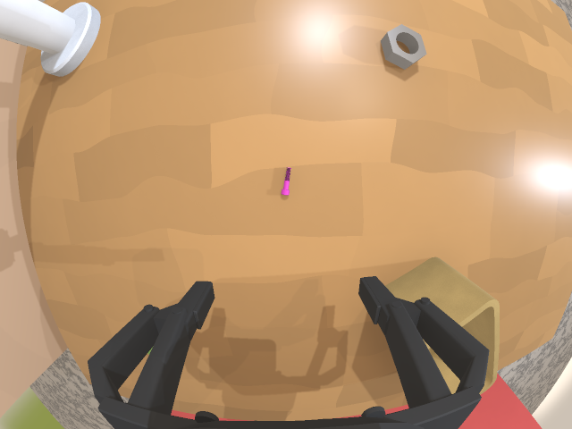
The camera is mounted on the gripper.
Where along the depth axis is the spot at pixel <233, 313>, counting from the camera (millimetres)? Roughly 212 millimeters.
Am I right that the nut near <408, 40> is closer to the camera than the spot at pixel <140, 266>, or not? Yes.
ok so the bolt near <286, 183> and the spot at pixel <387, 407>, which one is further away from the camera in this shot The spot at pixel <387, 407>.
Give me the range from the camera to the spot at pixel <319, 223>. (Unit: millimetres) Roughly 194 millimeters.
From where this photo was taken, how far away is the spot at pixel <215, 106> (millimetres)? Roughly 176 millimeters.
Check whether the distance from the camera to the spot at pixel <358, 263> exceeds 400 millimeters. No.
